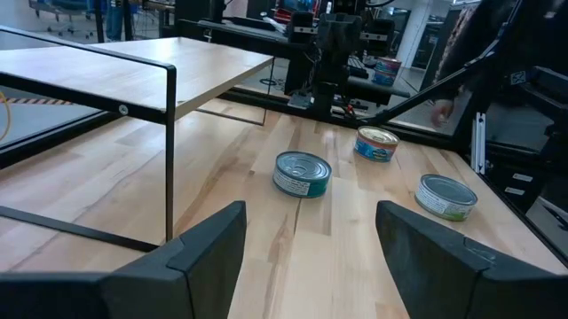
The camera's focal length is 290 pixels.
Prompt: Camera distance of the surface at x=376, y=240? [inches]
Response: 14.0 inches

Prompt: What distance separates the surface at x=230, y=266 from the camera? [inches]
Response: 3.3 inches

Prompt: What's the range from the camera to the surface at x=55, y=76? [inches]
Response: 9.4 inches

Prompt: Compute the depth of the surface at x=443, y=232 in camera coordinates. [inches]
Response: 3.0 inches

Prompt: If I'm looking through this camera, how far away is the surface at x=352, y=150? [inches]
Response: 23.9 inches

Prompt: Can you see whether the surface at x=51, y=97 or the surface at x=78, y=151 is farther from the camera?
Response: the surface at x=78, y=151

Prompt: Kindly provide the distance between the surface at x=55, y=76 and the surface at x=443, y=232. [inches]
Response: 11.8 inches

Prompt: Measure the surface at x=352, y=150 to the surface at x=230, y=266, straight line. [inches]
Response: 21.6 inches

